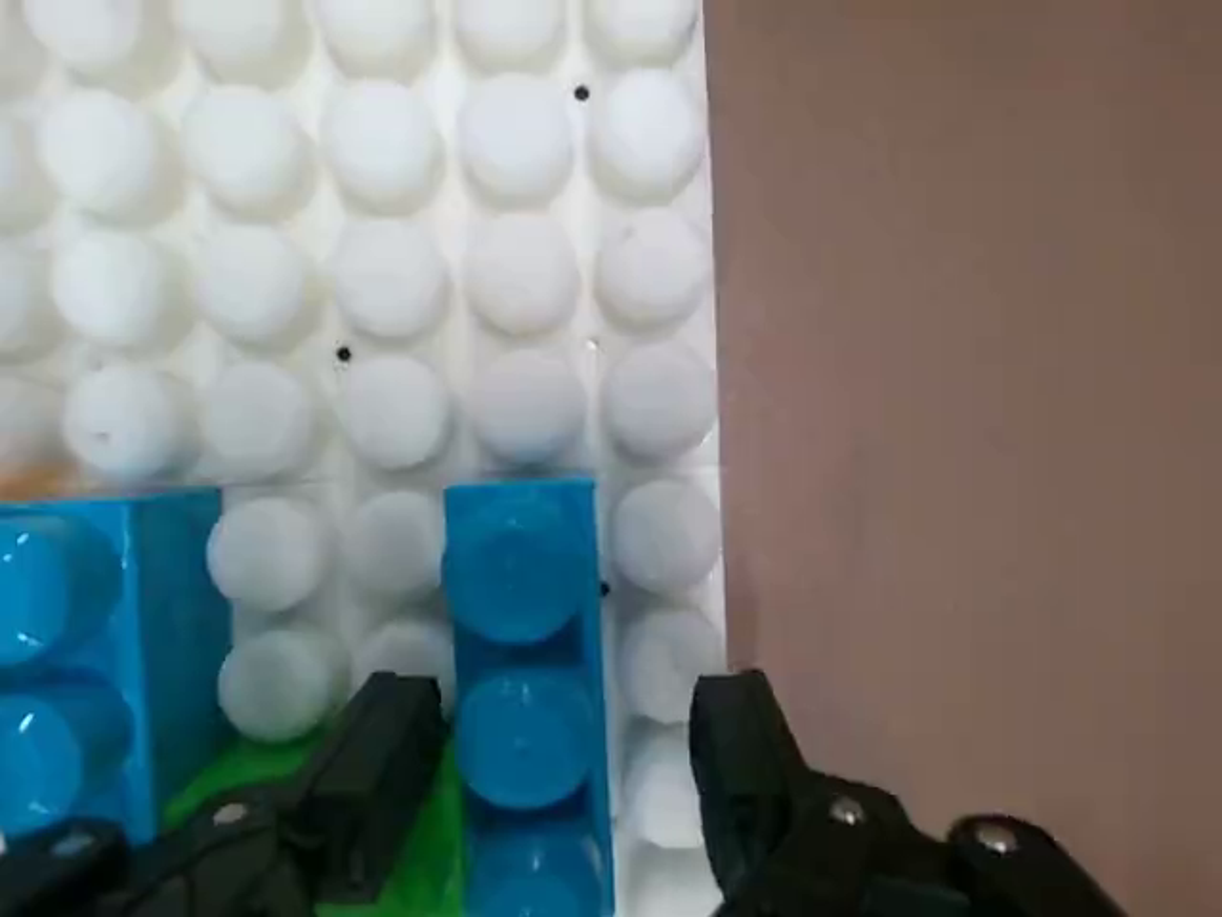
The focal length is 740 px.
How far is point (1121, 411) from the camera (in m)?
0.214
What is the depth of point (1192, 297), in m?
0.213
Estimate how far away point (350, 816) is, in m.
0.103
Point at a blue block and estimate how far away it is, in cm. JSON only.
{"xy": [520, 650], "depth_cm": 14.2}
